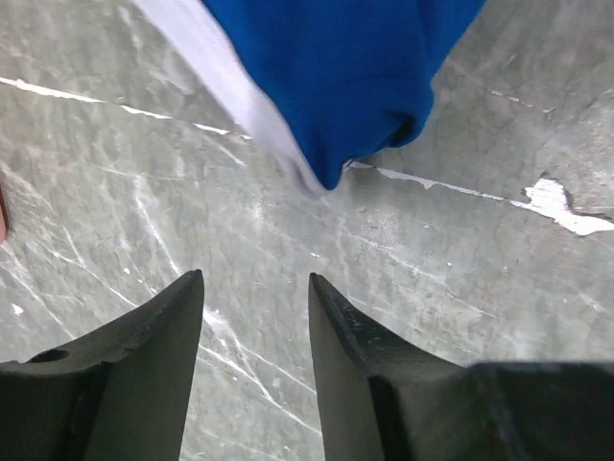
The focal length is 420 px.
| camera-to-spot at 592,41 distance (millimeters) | 135 |
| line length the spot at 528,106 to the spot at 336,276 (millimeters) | 104 |
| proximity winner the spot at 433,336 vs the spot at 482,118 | spot at 482,118 |
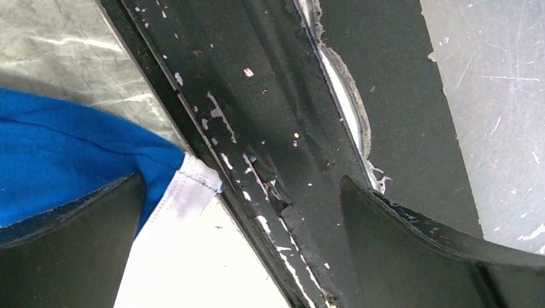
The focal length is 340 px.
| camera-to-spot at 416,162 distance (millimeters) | 188 |
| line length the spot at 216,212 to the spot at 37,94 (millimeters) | 92 |
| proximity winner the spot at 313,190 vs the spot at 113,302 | spot at 113,302 |
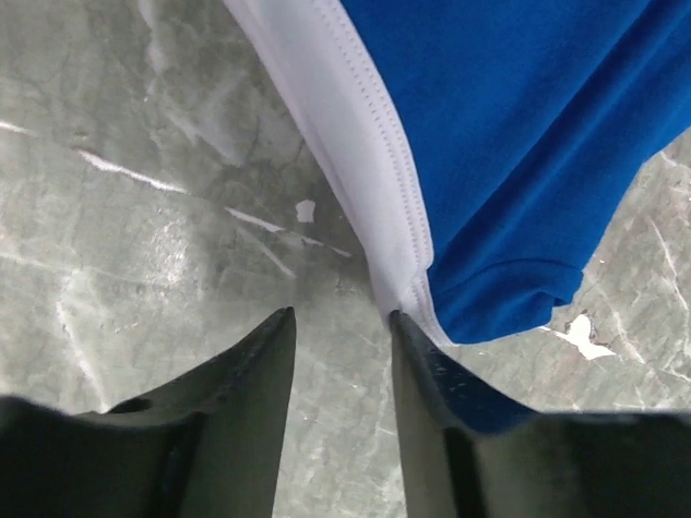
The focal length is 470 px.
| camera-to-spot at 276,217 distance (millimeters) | 145 |
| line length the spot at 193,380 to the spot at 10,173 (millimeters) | 84 |
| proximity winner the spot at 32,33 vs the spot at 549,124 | spot at 32,33 |
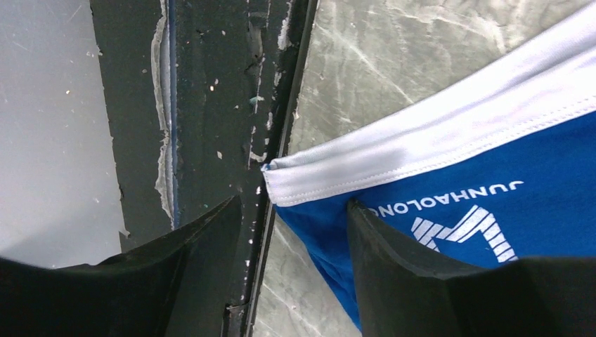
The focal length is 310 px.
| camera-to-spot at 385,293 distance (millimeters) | 75 |
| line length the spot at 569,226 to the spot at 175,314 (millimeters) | 136 |
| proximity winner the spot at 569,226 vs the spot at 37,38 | spot at 569,226 |
